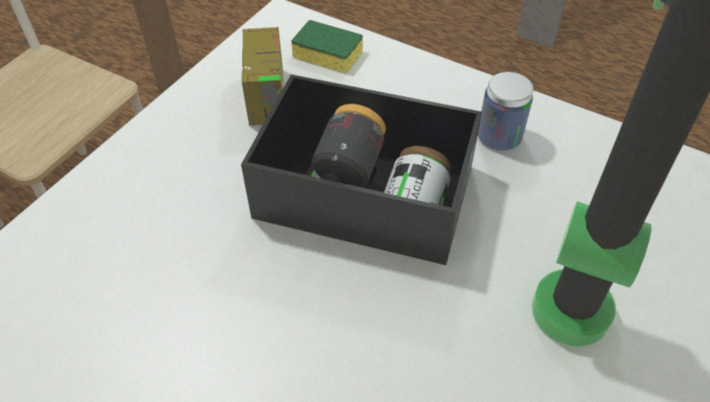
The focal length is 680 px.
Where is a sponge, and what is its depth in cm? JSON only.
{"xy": [327, 46], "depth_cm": 122.9}
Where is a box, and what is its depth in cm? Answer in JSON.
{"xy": [261, 72], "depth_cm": 109.4}
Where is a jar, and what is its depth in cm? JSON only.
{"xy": [349, 146], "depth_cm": 91.4}
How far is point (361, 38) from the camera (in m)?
1.25
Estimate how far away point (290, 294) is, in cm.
93.9
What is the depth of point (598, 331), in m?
0.86
